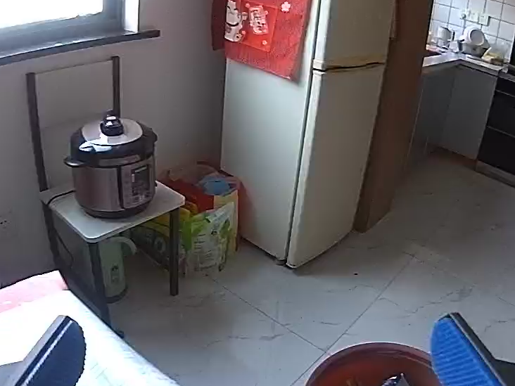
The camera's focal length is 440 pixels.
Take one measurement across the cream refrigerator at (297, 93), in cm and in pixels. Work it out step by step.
Real size ≈ 64.5 cm
Edge pixels: (225, 80), (377, 108)
Size in pixels = √((377 - 225)² + (108 - 80)²) = 155 px
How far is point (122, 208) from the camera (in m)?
1.27
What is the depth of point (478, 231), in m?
2.26
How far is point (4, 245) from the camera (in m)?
1.38
